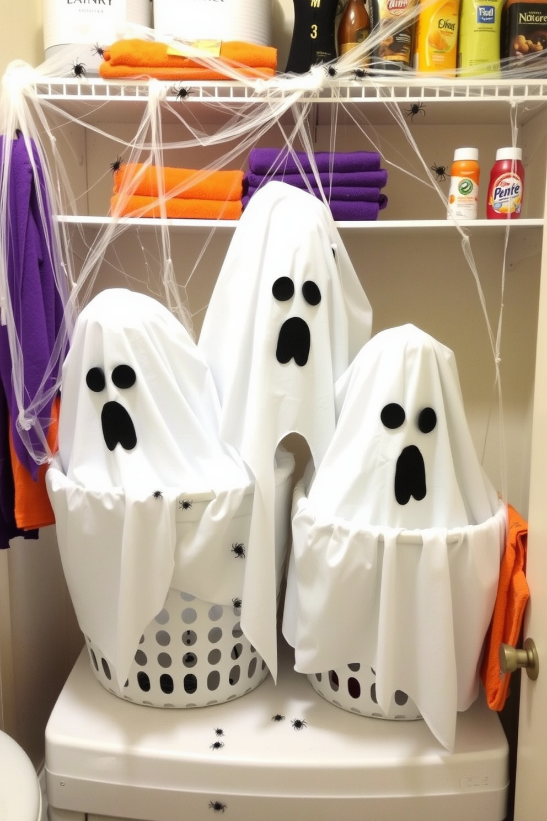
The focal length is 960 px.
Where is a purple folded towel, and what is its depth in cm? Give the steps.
Position in the image: (324, 178)
Endpoints: (243, 180), (386, 178)
Size in pixels = sqrt((386 - 243)**2 + (180 - 178)**2) = 143 px
Real size ~ 32.9 cm
Depth = focal length * real size / size in pixels = 960 * 32.9 / 143 = 220.9 cm
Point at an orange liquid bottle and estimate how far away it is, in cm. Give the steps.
Position in the image: (464, 184)
Endpoints: (462, 218), (466, 149)
Size in pixels = sqrt((466 - 462)**2 + (218 - 149)**2) = 69 px
Real size ~ 15.9 cm
Depth = focal length * real size / size in pixels = 960 * 15.9 / 69 = 221.2 cm
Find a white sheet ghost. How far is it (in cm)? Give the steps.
Position in the image: (279, 358)
Endpoints: (272, 671), (292, 186)
Size in pixels = sqrt((292 - 272)**2 + (671 - 186)**2) = 485 px
Real size ~ 102.5 cm
Depth = focal length * real size / size in pixels = 960 * 102.5 / 485 = 202.9 cm
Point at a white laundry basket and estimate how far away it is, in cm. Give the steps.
Position in the image: (198, 628)
Endpoints: (154, 704), (292, 456)
Size in pixels = sqrt((292 - 154)**2 + (704 - 456)**2) = 284 px
Real size ~ 61.5 cm
Depth = focal length * real size / size in pixels = 960 * 61.5 / 284 = 207.9 cm
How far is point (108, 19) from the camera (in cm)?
218.1
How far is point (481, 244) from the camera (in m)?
2.446
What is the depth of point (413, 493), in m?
1.911
